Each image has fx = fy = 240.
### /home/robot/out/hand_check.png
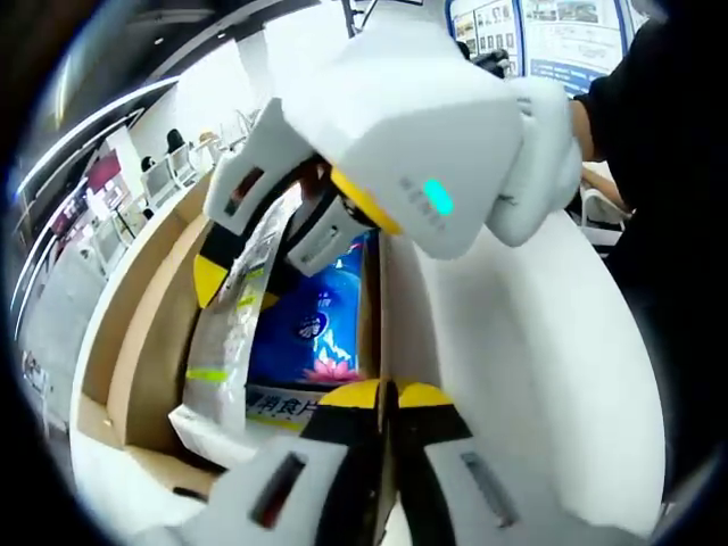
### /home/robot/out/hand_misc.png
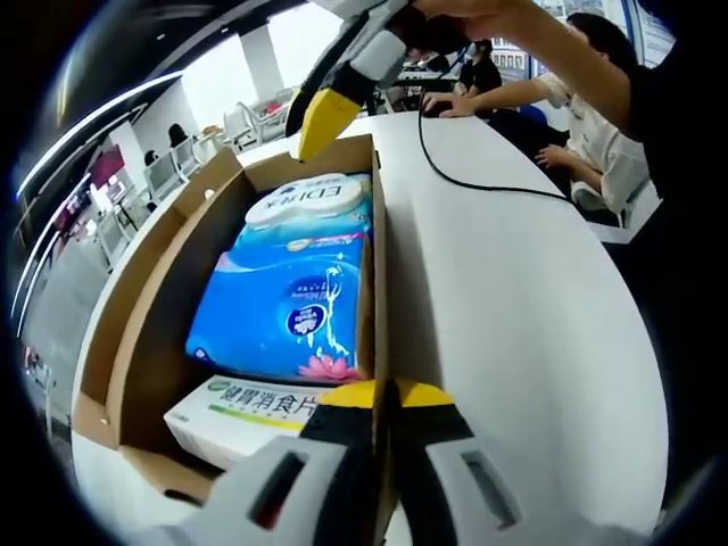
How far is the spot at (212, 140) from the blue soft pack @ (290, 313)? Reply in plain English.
Looks like 4406 millimetres.
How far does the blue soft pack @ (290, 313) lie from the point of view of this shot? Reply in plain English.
The depth is 130 millimetres.
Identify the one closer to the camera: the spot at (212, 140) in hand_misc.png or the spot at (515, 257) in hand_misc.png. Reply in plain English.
The spot at (515, 257) in hand_misc.png, it seems.
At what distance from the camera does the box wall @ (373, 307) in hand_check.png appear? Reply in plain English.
Around 150 millimetres.
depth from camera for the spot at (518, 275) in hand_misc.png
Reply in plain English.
It's about 189 millimetres away.
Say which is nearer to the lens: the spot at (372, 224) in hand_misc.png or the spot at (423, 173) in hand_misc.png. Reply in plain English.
The spot at (372, 224) in hand_misc.png is in front.
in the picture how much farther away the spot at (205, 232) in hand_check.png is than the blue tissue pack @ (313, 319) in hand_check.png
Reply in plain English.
Something like 46 millimetres.
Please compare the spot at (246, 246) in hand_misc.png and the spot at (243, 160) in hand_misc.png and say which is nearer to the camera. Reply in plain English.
The nearer one is the spot at (246, 246) in hand_misc.png.
